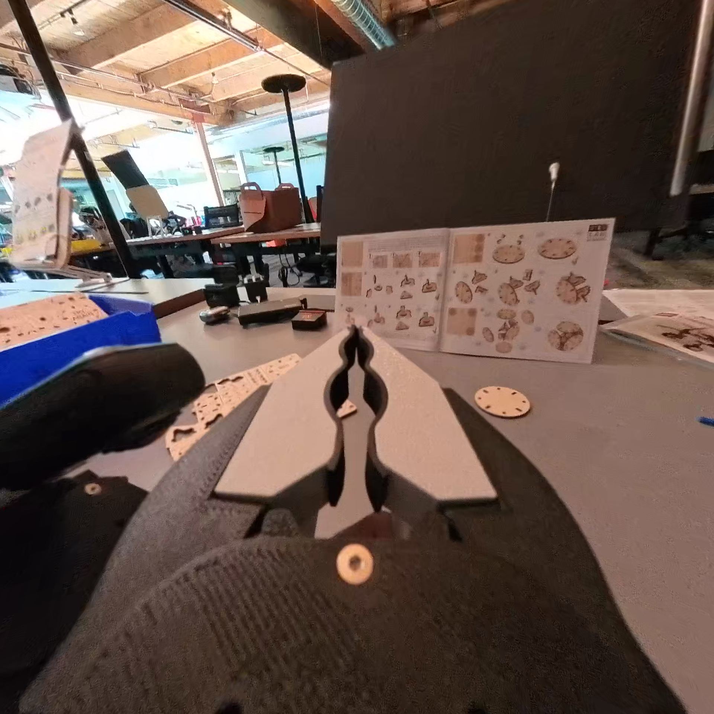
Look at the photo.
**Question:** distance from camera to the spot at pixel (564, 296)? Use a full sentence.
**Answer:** The z-distance from the camera to the spot at pixel (564, 296) is 36.9 centimetres.

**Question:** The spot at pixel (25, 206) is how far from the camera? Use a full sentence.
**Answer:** The spot at pixel (25, 206) lies at roughly 98.0 centimetres from the camera.

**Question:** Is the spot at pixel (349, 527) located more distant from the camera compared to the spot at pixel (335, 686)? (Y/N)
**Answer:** Y

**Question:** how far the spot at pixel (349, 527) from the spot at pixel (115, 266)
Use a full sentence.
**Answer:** Measured in 3D, the distance from the spot at pixel (349, 527) to the spot at pixel (115, 266) is 458.0 centimetres.

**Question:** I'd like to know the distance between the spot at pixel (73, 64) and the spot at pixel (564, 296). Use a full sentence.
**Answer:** As the crow flies, the spot at pixel (73, 64) to the spot at pixel (564, 296) is 747.9 centimetres.

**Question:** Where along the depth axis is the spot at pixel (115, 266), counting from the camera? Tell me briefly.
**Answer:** The depth of the spot at pixel (115, 266) is 357.0 centimetres.

